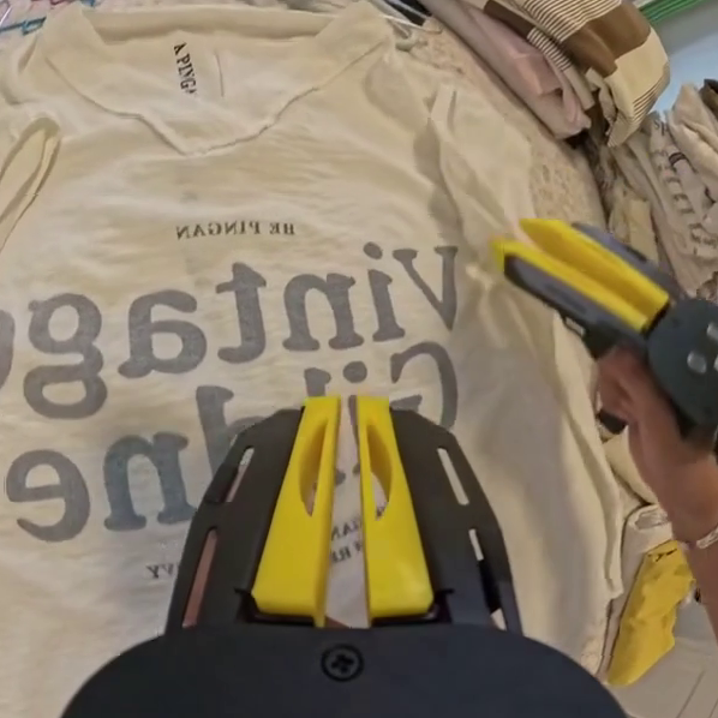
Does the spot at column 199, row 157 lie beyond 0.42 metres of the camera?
no

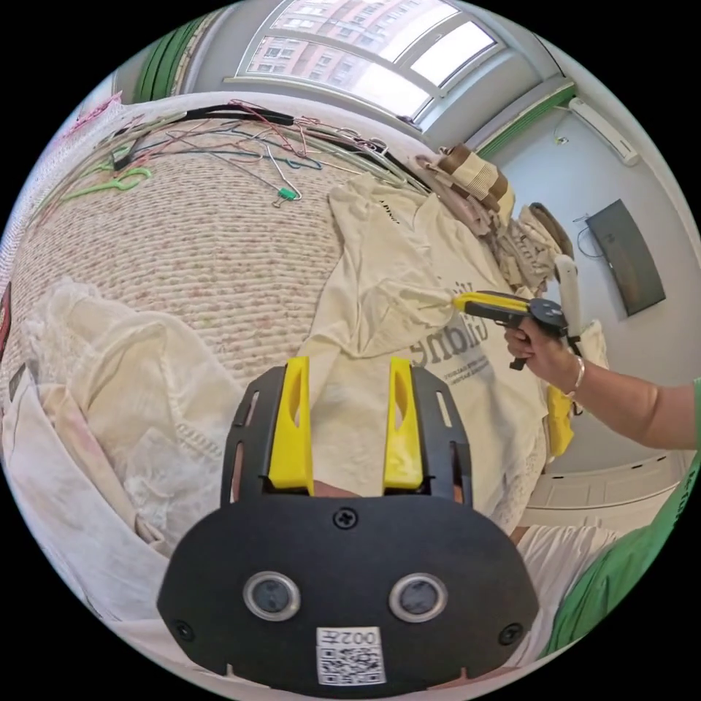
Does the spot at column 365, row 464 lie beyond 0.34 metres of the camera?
no

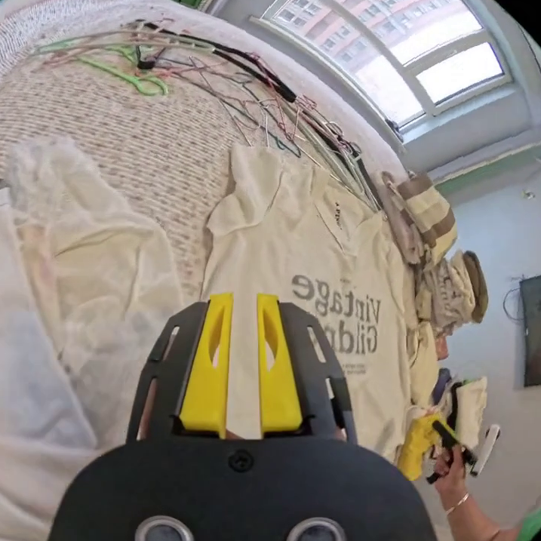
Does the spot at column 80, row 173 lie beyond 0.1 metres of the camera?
yes

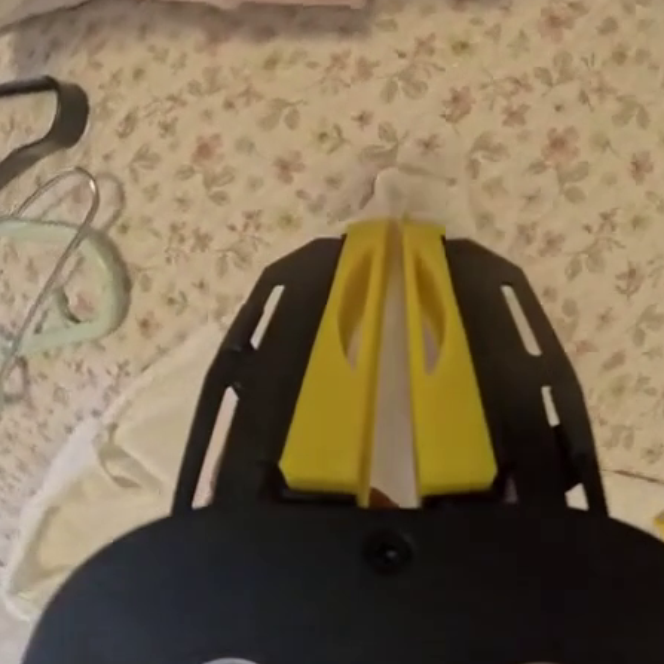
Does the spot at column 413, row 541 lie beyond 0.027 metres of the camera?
yes

